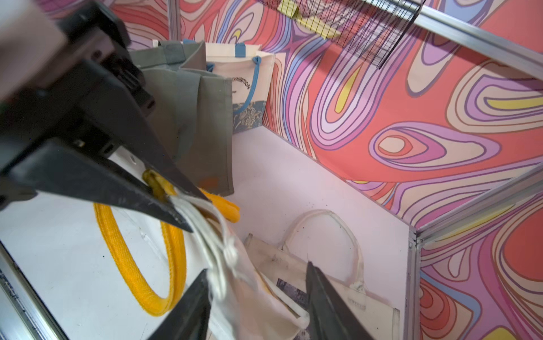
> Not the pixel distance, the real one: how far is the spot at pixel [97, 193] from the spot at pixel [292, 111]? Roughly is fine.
703 mm
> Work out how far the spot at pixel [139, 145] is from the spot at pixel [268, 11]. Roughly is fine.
691 mm
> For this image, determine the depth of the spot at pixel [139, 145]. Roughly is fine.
102 mm
